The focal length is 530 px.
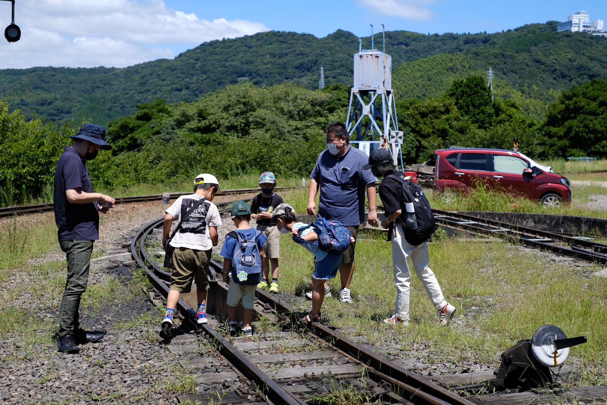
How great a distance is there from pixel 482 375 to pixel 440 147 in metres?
47.0

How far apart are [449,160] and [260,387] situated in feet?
41.0

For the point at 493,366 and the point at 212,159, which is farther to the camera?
the point at 212,159

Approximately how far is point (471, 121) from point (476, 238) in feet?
200

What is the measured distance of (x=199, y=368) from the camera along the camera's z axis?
4.46m

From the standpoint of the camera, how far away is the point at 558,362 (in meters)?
4.05

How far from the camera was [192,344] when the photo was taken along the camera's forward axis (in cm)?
510

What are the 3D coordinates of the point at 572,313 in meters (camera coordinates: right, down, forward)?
(2.96, 1.22, 5.84)

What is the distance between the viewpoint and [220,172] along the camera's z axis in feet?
81.6

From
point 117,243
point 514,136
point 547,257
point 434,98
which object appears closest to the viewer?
point 547,257

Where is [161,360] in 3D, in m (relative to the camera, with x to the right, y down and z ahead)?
(-1.25, 1.39, 4.68)

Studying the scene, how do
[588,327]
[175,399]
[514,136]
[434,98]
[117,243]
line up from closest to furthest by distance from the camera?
[175,399]
[588,327]
[117,243]
[514,136]
[434,98]

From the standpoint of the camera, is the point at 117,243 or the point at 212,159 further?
the point at 212,159

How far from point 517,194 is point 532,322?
10.1m

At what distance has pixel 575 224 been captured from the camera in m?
12.5

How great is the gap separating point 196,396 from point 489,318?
351cm

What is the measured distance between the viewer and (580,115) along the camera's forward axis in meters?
48.5

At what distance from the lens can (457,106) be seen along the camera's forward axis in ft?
230

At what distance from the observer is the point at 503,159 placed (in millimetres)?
15148

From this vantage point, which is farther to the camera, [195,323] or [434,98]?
[434,98]

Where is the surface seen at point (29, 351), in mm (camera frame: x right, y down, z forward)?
(-2525, 1377, 4902)

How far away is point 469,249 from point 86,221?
6.67 m

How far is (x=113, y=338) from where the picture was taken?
5.38 m
